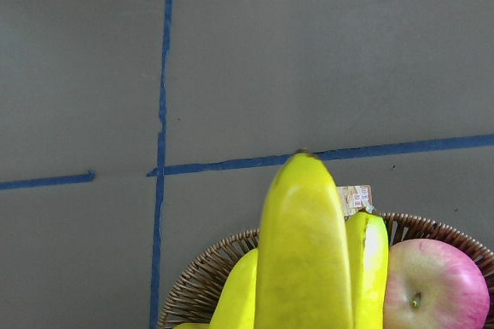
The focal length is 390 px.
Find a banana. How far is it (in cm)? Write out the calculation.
Pixel: (304, 300)
Edges: (258, 280), (349, 280)
Size in the image = 349 - 258 = 91 px
Real size: about 2.7 cm
Distance from the camera = focal length * real size / size in the image = 390 * 2.7 / 91 = 11.6 cm
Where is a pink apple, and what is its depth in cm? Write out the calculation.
Pixel: (436, 298)
Edges: (386, 294), (489, 304)
Size in the image = sqrt((489 - 386)^2 + (304 - 294)^2) = 103 px
Real size: about 6.5 cm
Distance from the camera = focal length * real size / size in the image = 390 * 6.5 / 103 = 24.6 cm
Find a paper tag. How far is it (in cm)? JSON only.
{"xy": [357, 198], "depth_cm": 36.6}
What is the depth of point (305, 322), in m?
0.113
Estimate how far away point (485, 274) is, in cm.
29.5
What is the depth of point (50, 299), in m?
0.450
